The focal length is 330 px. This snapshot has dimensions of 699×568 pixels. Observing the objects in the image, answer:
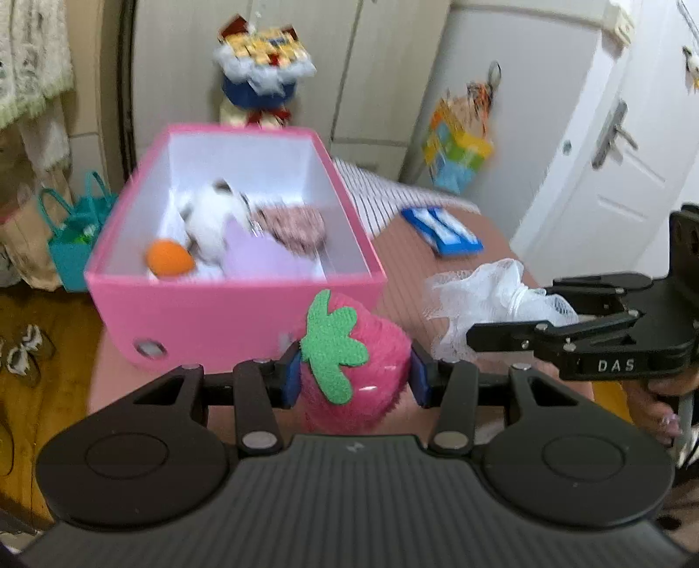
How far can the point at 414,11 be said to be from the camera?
0.875 m

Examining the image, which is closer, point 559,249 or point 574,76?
point 574,76

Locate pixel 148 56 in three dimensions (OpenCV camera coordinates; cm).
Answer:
(-61.6, -64.2, 67.5)

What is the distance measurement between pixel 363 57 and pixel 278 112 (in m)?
0.411

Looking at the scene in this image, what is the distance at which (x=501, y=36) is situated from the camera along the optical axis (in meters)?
0.754

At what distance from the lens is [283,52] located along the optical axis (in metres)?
0.668

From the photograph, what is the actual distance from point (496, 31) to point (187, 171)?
1.012 m

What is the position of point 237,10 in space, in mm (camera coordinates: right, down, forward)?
(-346, -775, 698)

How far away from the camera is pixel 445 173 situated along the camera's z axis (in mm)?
921

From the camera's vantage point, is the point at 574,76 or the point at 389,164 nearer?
the point at 574,76

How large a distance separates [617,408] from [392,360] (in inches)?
67.31

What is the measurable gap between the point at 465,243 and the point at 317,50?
2.811 feet

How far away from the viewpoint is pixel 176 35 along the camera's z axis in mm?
674

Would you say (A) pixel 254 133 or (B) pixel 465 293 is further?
(A) pixel 254 133

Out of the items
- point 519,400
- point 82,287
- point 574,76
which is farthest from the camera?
point 82,287

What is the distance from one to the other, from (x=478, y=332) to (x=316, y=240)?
8.50 inches

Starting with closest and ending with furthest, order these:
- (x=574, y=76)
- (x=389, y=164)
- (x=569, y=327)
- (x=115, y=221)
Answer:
(x=569, y=327)
(x=115, y=221)
(x=574, y=76)
(x=389, y=164)

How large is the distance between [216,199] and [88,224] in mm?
862

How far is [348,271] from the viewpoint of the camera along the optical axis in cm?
29.2

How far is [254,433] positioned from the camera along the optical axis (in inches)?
2.51

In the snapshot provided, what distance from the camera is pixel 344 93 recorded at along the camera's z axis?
40.92 inches

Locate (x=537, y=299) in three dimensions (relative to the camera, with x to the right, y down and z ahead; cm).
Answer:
(12.3, 2.0, 19.2)

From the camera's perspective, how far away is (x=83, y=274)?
73.1 centimetres
